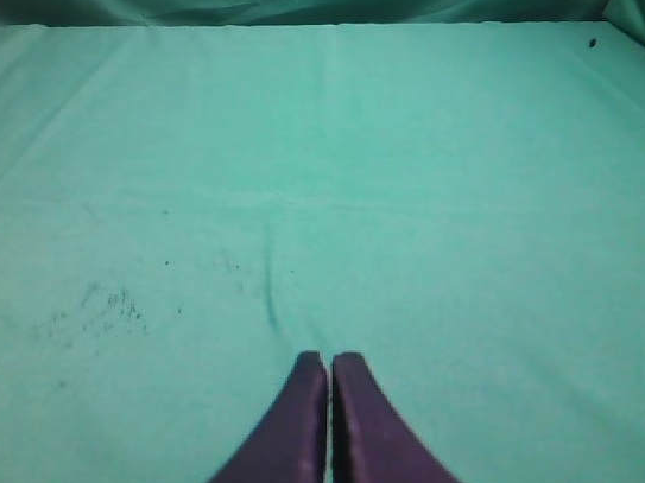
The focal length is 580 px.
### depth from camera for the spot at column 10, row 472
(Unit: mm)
259 mm or so.

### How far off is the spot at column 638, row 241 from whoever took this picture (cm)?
Estimated at 35.9 cm.

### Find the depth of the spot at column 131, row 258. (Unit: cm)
The camera is 36.6 cm from the spot at column 131, row 258.

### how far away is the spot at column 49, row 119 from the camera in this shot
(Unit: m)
It's about 0.517 m away.

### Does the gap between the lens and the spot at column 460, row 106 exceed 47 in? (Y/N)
N

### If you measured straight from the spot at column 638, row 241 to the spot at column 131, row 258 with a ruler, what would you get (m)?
Looks like 0.313 m.

